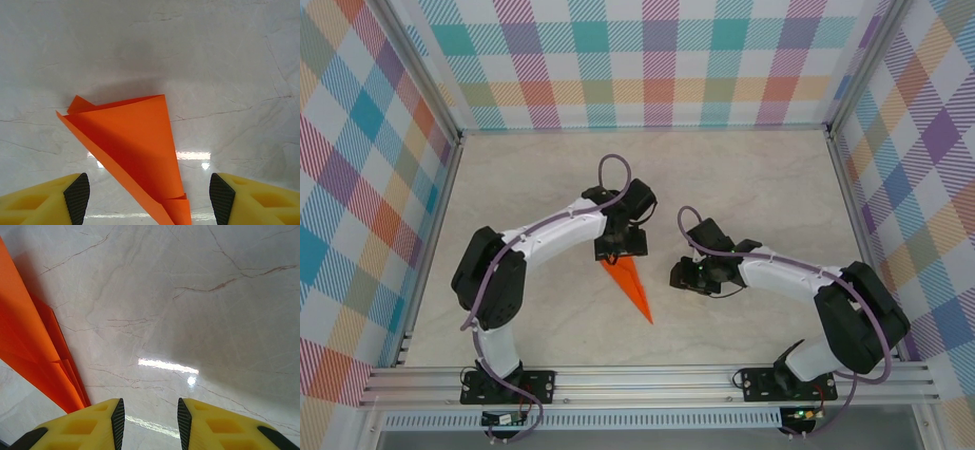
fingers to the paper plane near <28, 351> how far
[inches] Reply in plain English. Something like 5.0 in.
